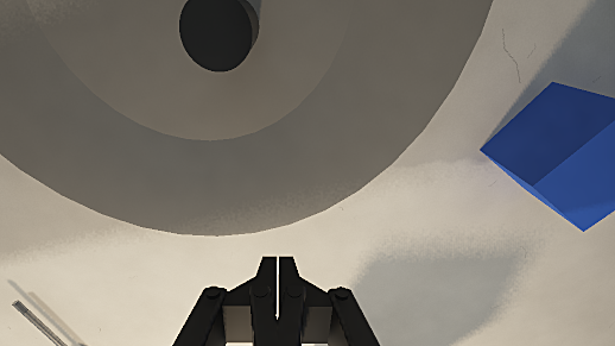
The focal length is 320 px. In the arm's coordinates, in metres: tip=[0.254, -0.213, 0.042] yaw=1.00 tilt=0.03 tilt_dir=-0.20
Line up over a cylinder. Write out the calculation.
Cylinder: pixel (217, 29)
Where the gripper would land: (277, 197)
Offset right in the image ~ -0.019 m
Offset up in the image ~ 0.083 m
Image right, in the arm's axes = (cos(yaw), sin(yaw)) = (cos(1.00), sin(1.00)) = (0.540, 0.841)
Image up, in the arm's axes = (-sin(yaw), cos(yaw)) = (-0.841, 0.540)
Move = offset right * image right + offset up * image up = -0.019 * (0.540, 0.841) + 0.083 * (-0.841, 0.540) = (-0.080, 0.029) m
New position = tip + move = (0.254, -0.213) + (-0.080, 0.029) = (0.174, -0.184) m
Distance to move = sqrt((-0.080)**2 + 0.029**2) = 0.085 m
Lined up to begin with (within 0.02 m)? 0.085 >= 0.02, so no
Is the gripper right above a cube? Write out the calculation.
Cube: pixel (562, 152)
Where the gripper would land: (277, 197)
Offset right in the image ~ 0.124 m
Offset up in the image ~ 0.037 m
Image right, in the arm's axes = (cos(yaw), sin(yaw)) = (cos(1.00), sin(1.00)) = (0.540, 0.841)
Image up, in the arm's axes = (-sin(yaw), cos(yaw)) = (-0.841, 0.540)
Move = offset right * image right + offset up * image up = 0.124 * (0.540, 0.841) + 0.037 * (-0.841, 0.540) = (0.036, 0.124) m
New position = tip + move = (0.254, -0.213) + (0.036, 0.124) = (0.290, -0.089) m
Distance to move = sqrt(0.036**2 + 0.124**2) = 0.129 m
Lined up (within 0.02 m)? 0.129 >= 0.02, so no
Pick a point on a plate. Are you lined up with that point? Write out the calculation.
Plate: pixel (120, 71)
Where the gripper would land: (277, 197)
Offset right in the image ~ -0.075 m
Offset up in the image ~ 0.063 m
Image right, in the arm's axes = (cos(yaw), sin(yaw)) = (cos(1.00), sin(1.00)) = (0.540, 0.841)
Image up, in the arm's axes = (-sin(yaw), cos(yaw)) = (-0.841, 0.540)
Move = offset right * image right + offset up * image up = -0.075 * (0.540, 0.841) + 0.063 * (-0.841, 0.540) = (-0.093, -0.029) m
New position = tip + move = (0.254, -0.213) + (-0.093, -0.029) = (0.161, -0.242) m
Distance to move = sqrt((-0.093)**2 + (-0.029)**2) = 0.097 m
Lined up (within 0.02 m)? 0.097 >= 0.02, so no
